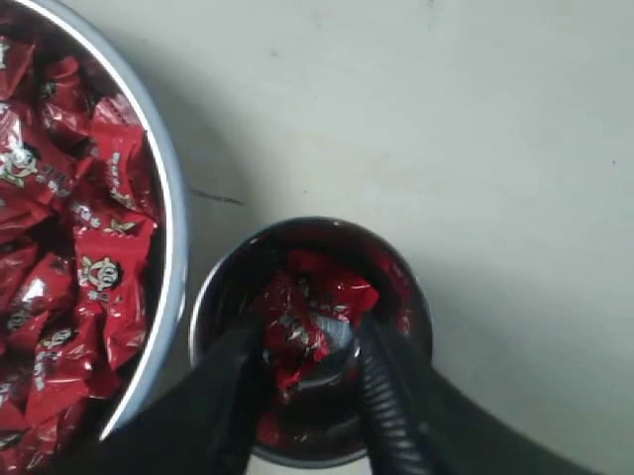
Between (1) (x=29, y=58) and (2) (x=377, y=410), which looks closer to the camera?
(2) (x=377, y=410)

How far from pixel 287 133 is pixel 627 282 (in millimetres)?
166

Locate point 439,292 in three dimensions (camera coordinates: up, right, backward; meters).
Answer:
(-0.033, 0.054, -0.214)

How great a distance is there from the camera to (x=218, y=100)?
0.744ft

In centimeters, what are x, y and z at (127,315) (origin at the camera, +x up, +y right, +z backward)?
(-3.6, -7.0, -18.1)

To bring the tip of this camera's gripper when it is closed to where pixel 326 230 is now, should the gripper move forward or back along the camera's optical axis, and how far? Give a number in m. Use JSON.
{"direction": "forward", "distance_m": 0.021}

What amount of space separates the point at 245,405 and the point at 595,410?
0.598ft

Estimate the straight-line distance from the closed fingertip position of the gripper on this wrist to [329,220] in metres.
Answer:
0.036

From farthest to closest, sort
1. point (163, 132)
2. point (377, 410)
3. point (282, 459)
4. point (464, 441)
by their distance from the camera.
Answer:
point (163, 132) > point (282, 459) > point (377, 410) > point (464, 441)

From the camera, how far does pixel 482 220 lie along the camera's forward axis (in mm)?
221

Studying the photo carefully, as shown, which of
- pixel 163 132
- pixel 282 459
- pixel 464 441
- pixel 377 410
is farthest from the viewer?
pixel 163 132

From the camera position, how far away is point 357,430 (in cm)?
13.0

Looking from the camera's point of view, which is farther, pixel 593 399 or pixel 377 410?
pixel 593 399

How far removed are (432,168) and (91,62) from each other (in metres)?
0.150

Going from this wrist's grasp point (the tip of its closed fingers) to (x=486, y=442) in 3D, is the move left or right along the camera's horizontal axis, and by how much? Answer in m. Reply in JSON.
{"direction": "right", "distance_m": 0.024}

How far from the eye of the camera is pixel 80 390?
0.173 m

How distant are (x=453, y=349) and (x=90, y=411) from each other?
0.472ft

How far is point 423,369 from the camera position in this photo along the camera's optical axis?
0.089 meters

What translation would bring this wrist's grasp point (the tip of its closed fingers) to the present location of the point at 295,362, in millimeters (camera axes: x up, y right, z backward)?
(-11, -5, -22)

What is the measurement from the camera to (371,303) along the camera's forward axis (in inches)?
5.83

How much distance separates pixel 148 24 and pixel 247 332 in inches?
7.31

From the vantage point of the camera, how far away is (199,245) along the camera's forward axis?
8.39 inches

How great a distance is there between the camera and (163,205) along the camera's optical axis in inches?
7.14

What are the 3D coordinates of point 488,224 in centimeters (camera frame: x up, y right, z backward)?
(-0.3, 7.8, -22.1)

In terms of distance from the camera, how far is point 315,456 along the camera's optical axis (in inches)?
5.01

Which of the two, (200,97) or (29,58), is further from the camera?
(200,97)

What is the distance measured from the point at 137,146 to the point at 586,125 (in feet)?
0.660
